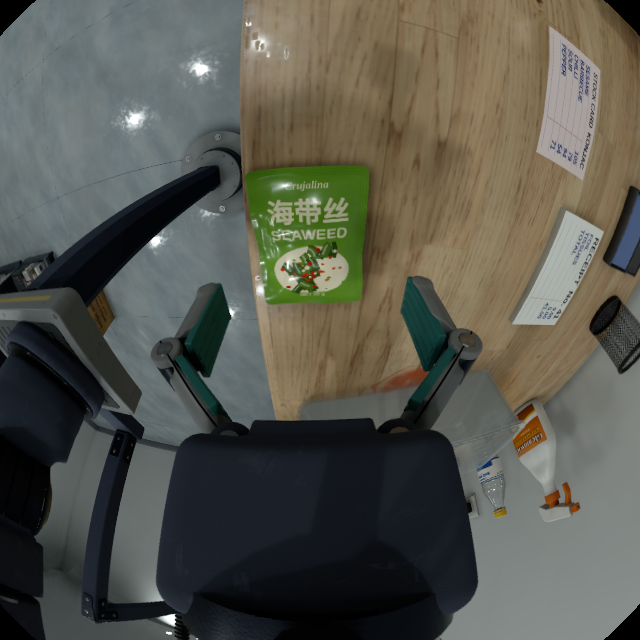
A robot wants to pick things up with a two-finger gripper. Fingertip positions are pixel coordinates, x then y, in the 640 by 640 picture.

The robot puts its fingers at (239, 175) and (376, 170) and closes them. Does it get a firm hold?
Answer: No

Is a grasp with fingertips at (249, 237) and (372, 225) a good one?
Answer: Yes

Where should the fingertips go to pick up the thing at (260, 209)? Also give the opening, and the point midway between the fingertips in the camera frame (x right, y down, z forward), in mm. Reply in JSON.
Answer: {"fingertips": [[249, 244], [371, 239]], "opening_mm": 90, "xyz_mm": [-7, -57, 181]}

